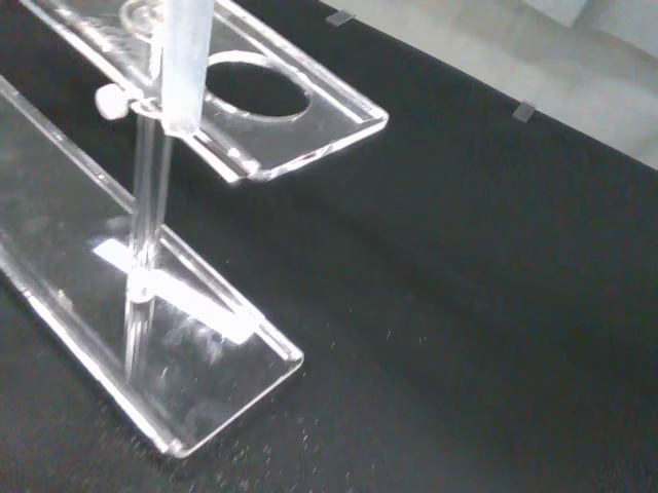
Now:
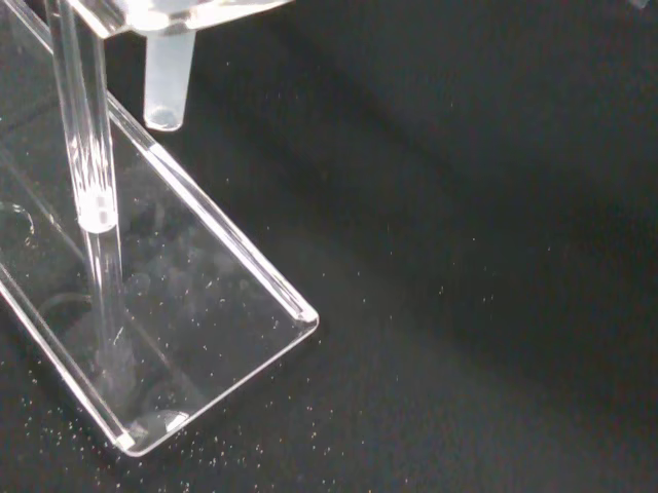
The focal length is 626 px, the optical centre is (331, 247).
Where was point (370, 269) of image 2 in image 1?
[338, 322]
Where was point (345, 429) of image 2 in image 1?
[327, 434]
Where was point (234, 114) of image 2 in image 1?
[230, 214]
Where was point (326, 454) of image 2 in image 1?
[315, 451]
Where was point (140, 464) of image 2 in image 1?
[184, 463]
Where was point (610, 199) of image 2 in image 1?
[510, 267]
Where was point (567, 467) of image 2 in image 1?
[485, 455]
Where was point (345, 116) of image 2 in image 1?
[312, 212]
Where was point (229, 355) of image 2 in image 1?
[241, 385]
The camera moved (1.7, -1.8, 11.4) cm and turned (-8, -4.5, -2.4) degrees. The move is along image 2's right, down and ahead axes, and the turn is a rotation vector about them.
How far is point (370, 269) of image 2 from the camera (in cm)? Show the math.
Same point in image 1: (338, 322)
Lens distortion: small
Corrected for the turn = (338, 322) rotated by (8, 4.5, 2.4) degrees = (386, 236)
Parallax in y = 236 - 269 = -33 px
Pixels from centre = 236 - 247 = -11 px
Depth = (focal length * move down - pixels from centre * move ahead) / parallax = (626 * (-1.8) - (-11) * 11.4) / (-33) = (-1126.8 - (-125.4)) / (-33) = -1001.4 / (-33) = 30.3 cm
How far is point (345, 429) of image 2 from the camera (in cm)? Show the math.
Same point in image 1: (327, 434)
Lens distortion: small
Corrected for the turn = (327, 434) rotated by (8, 4.5, 2.4) degrees = (370, 343)
Parallax in y = 343 - 429 = -86 px
Pixels from centre = 343 - 247 = 96 px
Depth = (focal length * move down - pixels from centre * move ahead) / parallax = (626 * (-1.8) - 96 * 11.4) / (-86) = (-1126.8 - 1094.4) / (-86) = -2221.2 / (-86) = 25.8 cm
